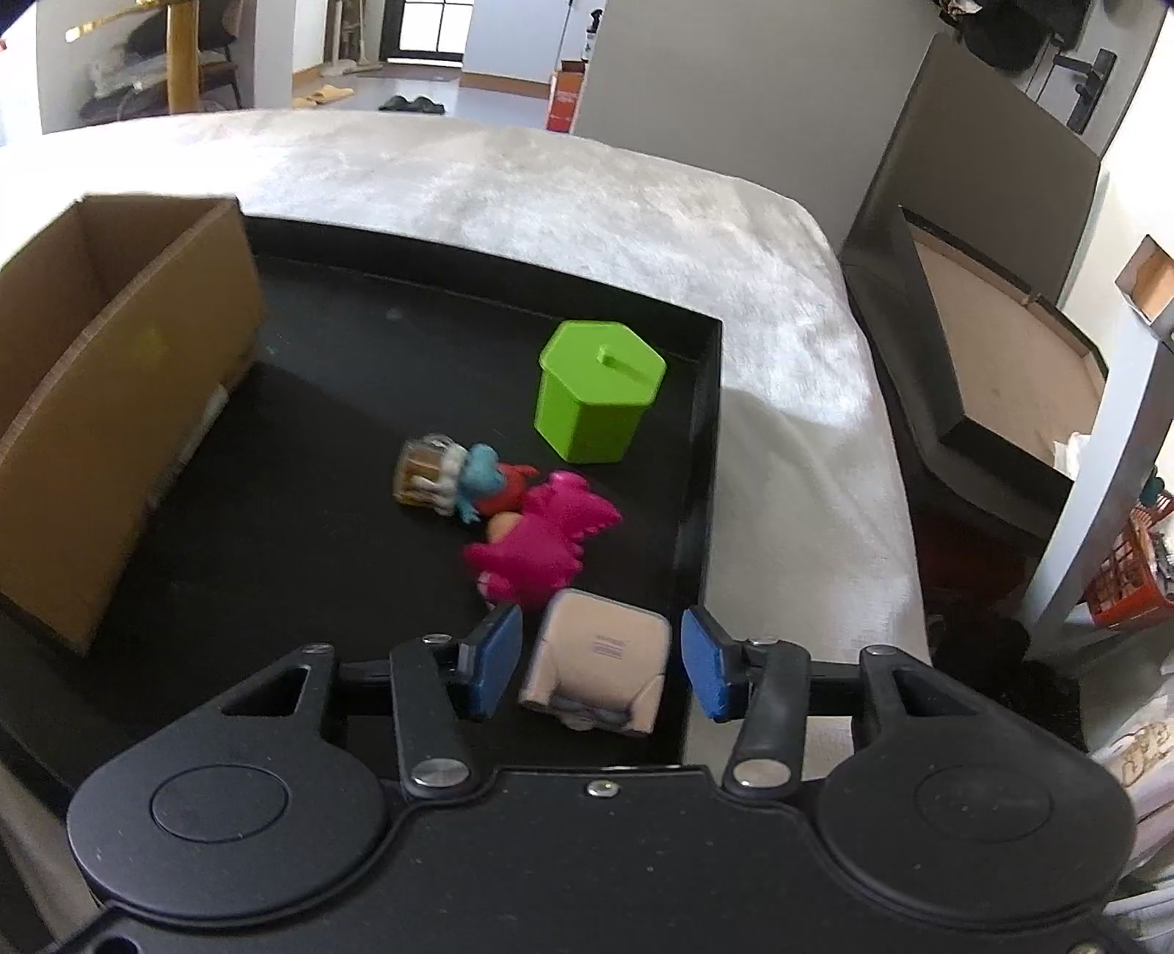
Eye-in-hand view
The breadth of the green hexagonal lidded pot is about 5 centimetres.
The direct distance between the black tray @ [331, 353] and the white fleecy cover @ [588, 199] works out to 32 centimetres.
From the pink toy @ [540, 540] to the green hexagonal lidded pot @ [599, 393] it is 7 centimetres.
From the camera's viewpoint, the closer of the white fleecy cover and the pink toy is the pink toy.
